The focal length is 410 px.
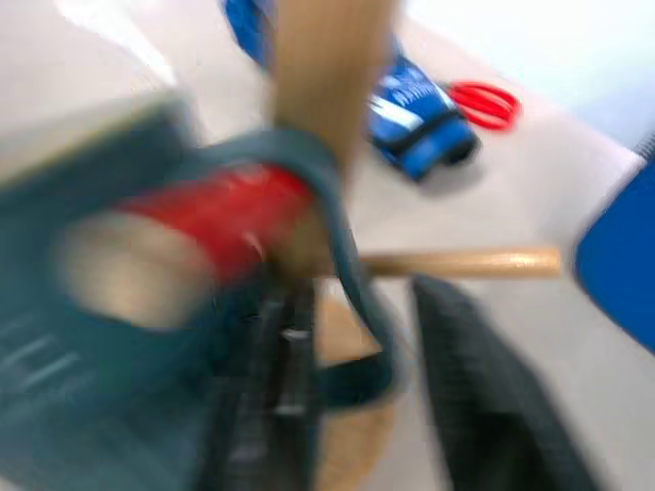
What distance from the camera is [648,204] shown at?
0.213 metres

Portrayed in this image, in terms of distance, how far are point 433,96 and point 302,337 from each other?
0.988 feet

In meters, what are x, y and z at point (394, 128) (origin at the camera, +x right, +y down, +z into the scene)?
(0.057, -0.092, 0.317)

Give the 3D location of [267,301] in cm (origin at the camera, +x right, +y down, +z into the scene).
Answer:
(-1.1, 1.1, 8.2)

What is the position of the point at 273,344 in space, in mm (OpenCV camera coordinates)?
(-8, 17, 70)

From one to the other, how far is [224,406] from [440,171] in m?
0.323

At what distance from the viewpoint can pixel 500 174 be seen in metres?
0.357

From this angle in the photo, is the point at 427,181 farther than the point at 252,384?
Yes

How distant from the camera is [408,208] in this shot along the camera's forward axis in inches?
12.43

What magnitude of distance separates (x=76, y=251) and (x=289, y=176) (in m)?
0.041

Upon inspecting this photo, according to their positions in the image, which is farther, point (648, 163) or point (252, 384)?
point (648, 163)

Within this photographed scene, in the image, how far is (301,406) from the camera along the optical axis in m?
0.061

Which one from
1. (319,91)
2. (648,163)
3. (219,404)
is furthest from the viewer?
(648,163)

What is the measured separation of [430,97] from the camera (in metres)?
0.323

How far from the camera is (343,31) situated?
9.3 cm

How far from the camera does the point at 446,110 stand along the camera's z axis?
0.320 metres

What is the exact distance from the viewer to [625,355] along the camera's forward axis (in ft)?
0.826

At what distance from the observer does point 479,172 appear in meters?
0.354

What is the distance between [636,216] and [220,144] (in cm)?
24.0

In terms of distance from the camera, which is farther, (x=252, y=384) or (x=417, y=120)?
(x=417, y=120)

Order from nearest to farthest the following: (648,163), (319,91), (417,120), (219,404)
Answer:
(219,404)
(319,91)
(648,163)
(417,120)

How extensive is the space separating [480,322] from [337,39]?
2.78 inches

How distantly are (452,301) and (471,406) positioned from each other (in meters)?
0.024
